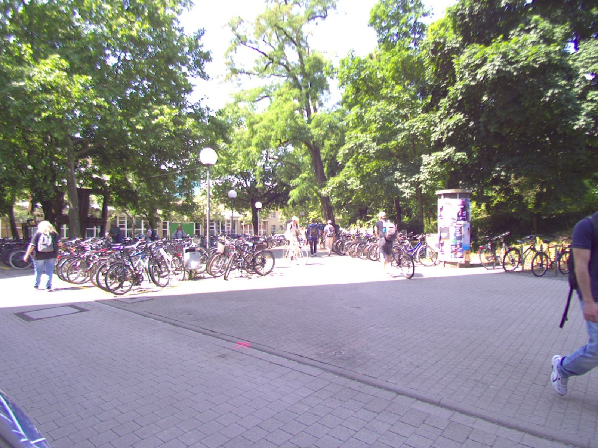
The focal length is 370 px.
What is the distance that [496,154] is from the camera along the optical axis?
13880mm

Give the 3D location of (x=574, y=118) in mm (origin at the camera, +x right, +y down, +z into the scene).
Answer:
(8354, -3113, 11192)

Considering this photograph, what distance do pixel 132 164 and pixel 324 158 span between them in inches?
594

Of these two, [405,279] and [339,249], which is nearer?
[405,279]

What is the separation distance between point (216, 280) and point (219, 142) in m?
10.4

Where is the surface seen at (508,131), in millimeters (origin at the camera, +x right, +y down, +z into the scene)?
(8793, -3763, 15541)

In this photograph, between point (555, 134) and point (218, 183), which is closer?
point (555, 134)

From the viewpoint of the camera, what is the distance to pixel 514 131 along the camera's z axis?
15.5 meters

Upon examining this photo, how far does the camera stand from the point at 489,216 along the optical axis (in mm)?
18387

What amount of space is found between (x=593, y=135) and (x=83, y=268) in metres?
17.2

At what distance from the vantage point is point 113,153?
75.7 feet

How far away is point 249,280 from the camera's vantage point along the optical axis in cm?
971

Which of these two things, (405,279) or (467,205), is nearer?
(405,279)

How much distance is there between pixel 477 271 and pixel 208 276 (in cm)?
770

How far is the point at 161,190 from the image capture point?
76.7 feet

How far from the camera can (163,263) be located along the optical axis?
10386 millimetres

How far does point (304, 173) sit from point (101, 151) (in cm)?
1670

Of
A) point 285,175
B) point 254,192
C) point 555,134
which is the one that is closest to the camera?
point 555,134

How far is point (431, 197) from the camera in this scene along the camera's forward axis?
18956mm

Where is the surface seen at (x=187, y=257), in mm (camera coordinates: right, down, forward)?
(-3719, 1081, 12480)

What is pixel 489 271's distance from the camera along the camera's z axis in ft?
34.9

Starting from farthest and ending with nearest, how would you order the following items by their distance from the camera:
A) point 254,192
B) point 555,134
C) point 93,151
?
point 254,192 > point 93,151 > point 555,134

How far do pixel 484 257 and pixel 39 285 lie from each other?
14078mm
